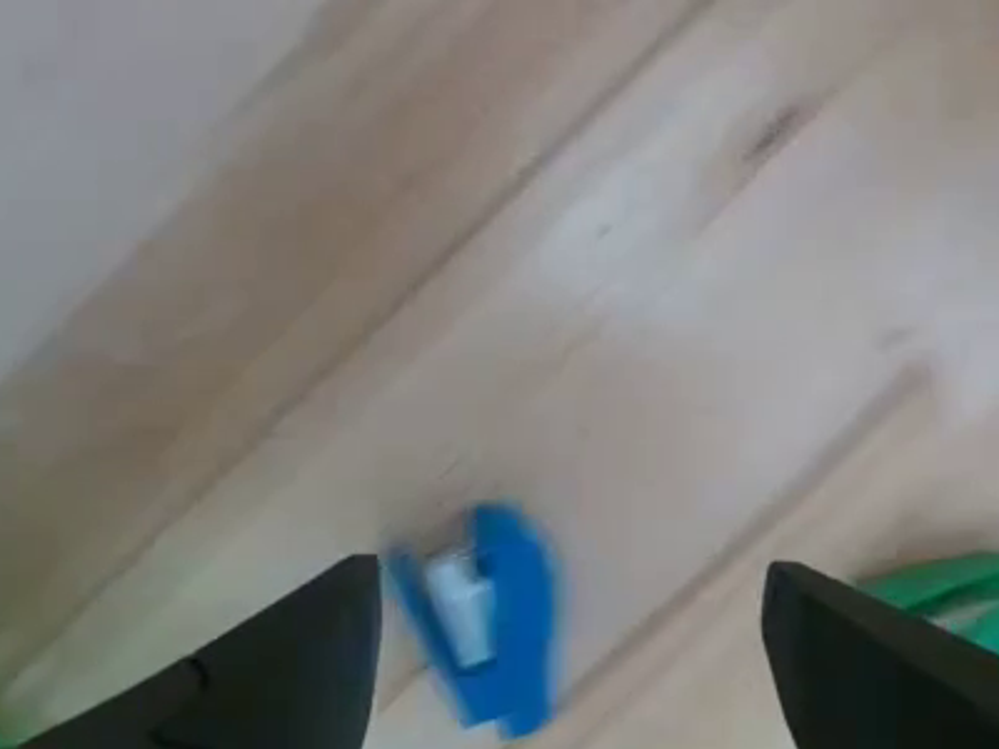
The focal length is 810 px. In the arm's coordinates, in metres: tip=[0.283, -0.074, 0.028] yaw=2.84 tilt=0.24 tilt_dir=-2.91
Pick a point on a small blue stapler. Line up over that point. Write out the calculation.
Small blue stapler: pixel (495, 615)
Where the gripper would land: (521, 521)
Offset right in the picture ≈ -0.005 m
Offset up in the picture ≈ -0.014 m
Picture right, in the arm's axes = (cos(yaw), sin(yaw)) = (cos(2.84), sin(2.84)) = (-0.955, 0.297)
Picture up, in the arm's axes = (-sin(yaw), cos(yaw)) = (-0.297, -0.955)
Move = offset right × picture right + offset up × picture up = -0.005 × (-0.955, 0.297) + (-0.014) × (-0.297, -0.955) = (0.009, 0.012) m
New position = tip + move = (0.283, -0.074) + (0.009, 0.012) = (0.292, -0.062) m
Length of the move = √(0.009² + 0.012²) = 0.015 m
Already lined up (within 0.02 m)? 0.015 < 0.02, so yes
